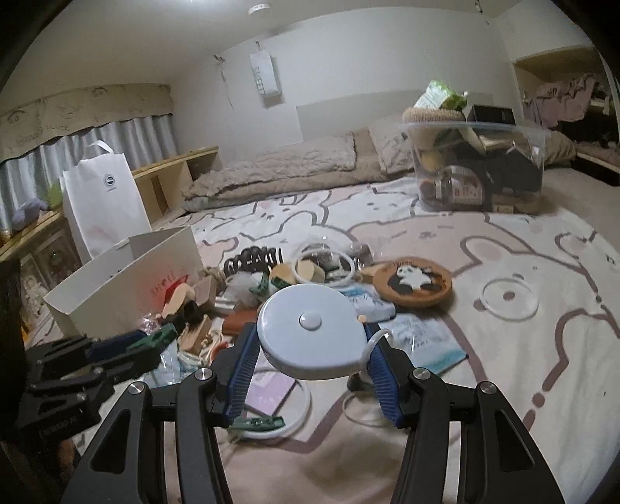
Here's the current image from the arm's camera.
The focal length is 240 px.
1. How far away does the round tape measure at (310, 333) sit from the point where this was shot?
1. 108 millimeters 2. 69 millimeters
1.
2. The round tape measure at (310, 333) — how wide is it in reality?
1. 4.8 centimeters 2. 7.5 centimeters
1.
